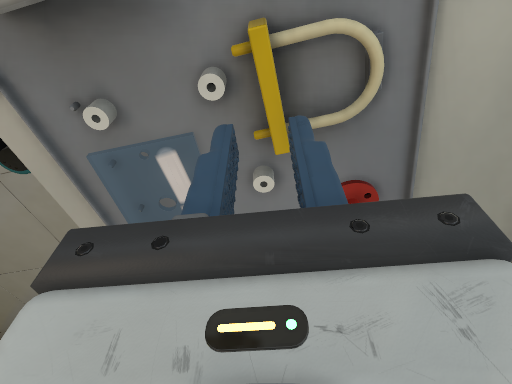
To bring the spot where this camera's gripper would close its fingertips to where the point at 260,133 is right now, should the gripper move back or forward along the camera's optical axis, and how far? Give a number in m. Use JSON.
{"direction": "forward", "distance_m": 0.068}

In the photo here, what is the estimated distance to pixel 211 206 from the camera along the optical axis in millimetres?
104

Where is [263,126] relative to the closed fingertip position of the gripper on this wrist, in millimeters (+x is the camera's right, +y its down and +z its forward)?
(3, -24, 81)

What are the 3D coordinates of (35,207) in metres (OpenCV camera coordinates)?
(-1.029, 0.072, 1.356)

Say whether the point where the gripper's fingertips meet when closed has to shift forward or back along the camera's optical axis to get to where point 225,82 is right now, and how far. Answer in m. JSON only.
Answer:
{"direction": "forward", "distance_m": 0.050}

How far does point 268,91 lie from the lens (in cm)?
19.5

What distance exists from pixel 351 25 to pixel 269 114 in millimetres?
74

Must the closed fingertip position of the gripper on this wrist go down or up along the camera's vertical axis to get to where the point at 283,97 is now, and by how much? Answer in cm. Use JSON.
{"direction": "up", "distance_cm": 4.3}

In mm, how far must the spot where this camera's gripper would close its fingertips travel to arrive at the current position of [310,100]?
88

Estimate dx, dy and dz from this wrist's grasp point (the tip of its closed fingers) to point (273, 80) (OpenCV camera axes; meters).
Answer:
(0.008, -0.042, 0.030)

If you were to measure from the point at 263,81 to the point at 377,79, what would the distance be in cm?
8.0

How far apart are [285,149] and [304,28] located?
3.21 inches

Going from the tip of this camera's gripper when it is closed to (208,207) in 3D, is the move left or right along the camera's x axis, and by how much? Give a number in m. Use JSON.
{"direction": "left", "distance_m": 0.020}

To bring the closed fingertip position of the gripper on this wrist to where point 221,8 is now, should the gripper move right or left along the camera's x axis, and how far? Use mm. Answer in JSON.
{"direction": "left", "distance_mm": 26}

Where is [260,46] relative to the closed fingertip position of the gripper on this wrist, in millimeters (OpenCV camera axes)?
(-1, -58, 17)

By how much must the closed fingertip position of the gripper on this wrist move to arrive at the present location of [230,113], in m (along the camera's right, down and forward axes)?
(-0.024, -0.033, 0.074)

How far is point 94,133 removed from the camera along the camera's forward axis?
9.70 inches

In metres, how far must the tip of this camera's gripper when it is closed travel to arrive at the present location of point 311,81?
0.087

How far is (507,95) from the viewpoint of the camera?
229mm

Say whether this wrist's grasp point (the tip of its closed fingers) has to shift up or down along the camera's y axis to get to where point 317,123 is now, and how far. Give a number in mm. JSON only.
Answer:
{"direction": "up", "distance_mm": 22}
